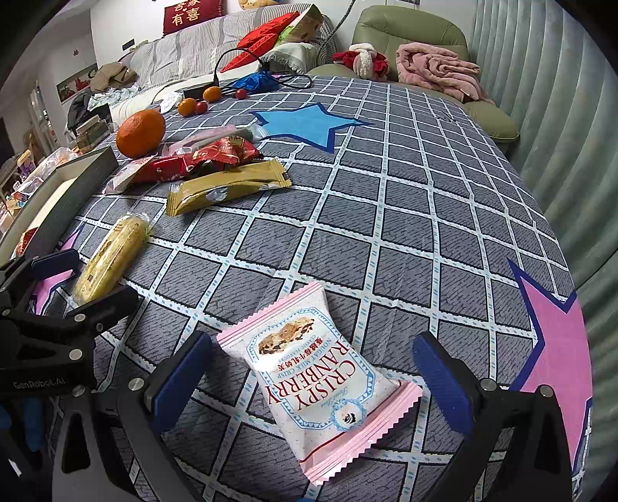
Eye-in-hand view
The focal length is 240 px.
Guess how far the pink cranberry crisp pack at [320, 383] is from the lens. -> 8.0 cm from the camera.
what is distance of the spot at pixel [500, 208] to the camera -> Depth: 17.4 cm.
Between the spot at pixel [265, 364] and the spot at pixel [256, 85], which is nearer the lens? -> The nearer one is the spot at pixel [265, 364].
What's the depth to the spot at pixel [182, 401]? -> Depth: 6.7 cm.
What's the distance between the spot at pixel [159, 339] and the pink cranberry crisp pack at [320, 383]? -> That's roughly 9.0 cm.
